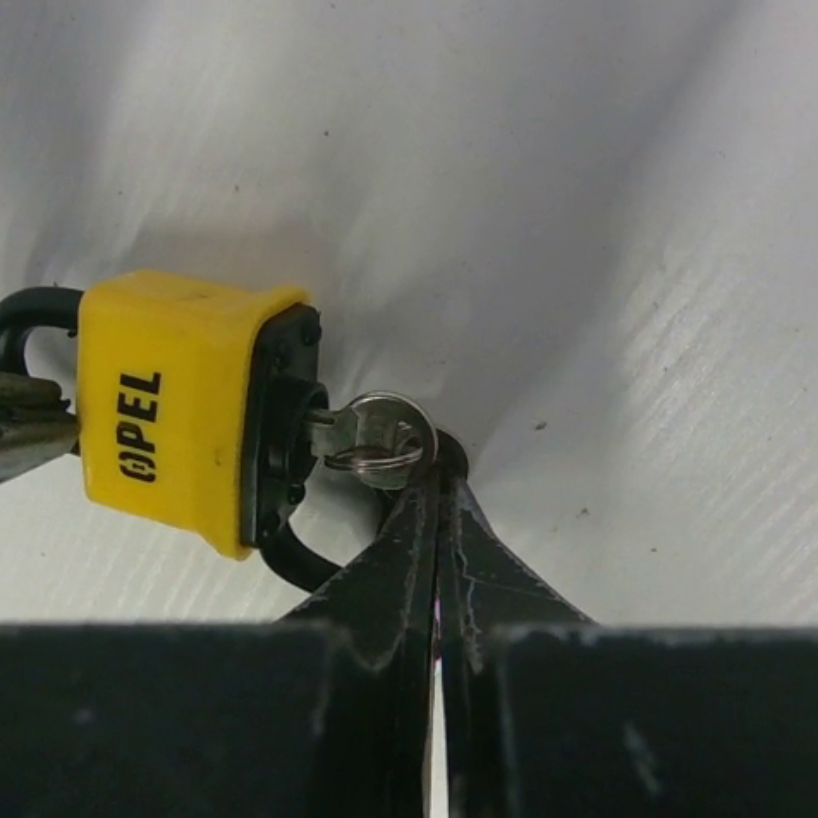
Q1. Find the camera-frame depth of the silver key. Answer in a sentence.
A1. From the viewpoint of this photo, the silver key is 14.6 cm away.

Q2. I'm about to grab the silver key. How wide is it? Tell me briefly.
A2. Width-wise, the silver key comes in at 2.4 cm.

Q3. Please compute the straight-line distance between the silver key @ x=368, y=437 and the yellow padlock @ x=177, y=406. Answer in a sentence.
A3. Between the silver key and the yellow padlock, the distance is 3.7 cm.

